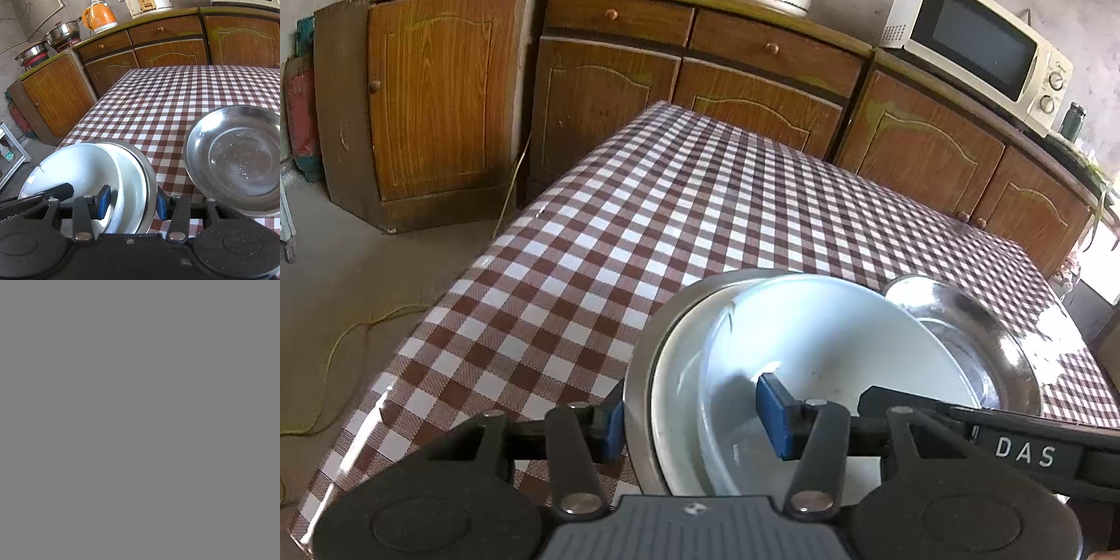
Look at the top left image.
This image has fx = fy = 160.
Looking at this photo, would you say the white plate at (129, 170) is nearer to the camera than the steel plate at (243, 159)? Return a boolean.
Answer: True
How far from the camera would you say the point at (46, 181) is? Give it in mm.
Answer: 151 millimetres.
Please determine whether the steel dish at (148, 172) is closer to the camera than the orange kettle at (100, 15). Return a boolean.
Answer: True
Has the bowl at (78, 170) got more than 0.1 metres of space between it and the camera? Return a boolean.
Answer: True
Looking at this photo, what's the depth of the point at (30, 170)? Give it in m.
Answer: 1.130 metres.
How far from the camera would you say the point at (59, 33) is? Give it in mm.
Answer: 881 millimetres.
